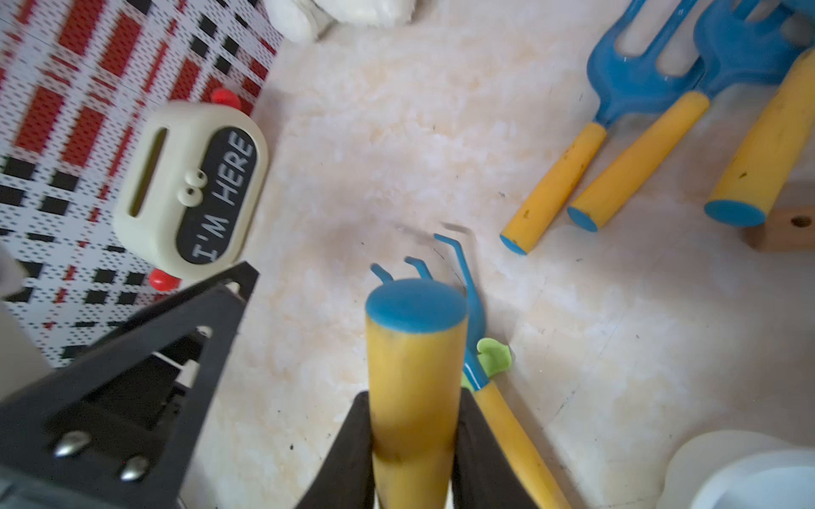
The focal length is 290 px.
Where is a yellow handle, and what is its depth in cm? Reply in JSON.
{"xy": [533, 218], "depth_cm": 21.2}
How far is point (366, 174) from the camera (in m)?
0.319
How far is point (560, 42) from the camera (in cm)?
25.1
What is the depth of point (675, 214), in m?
0.195
